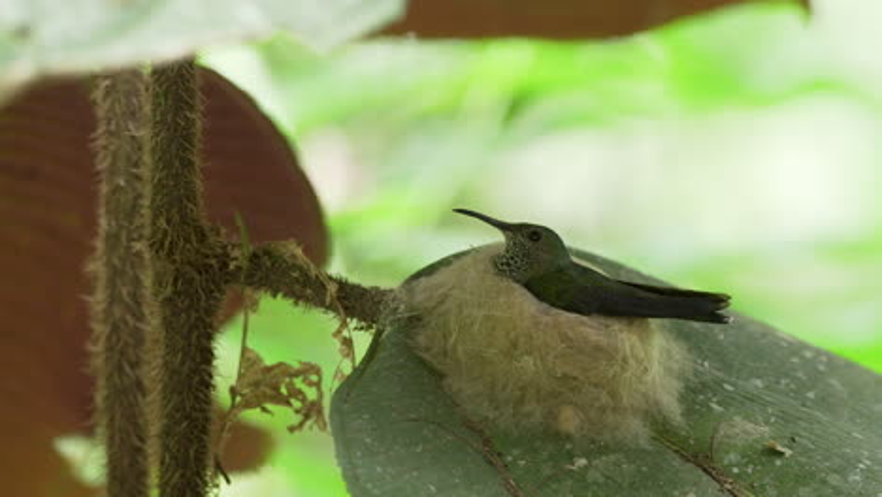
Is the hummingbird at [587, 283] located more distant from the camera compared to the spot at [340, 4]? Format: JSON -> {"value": true}
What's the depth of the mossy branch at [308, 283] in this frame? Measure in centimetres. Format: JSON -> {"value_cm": 64.6}
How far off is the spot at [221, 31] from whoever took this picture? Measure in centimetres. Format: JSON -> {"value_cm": 46.5}
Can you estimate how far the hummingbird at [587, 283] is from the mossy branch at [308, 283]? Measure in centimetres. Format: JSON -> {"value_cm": 9.8}
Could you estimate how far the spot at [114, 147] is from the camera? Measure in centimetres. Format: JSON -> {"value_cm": 68.7}
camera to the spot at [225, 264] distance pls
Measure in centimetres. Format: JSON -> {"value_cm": 65.8}
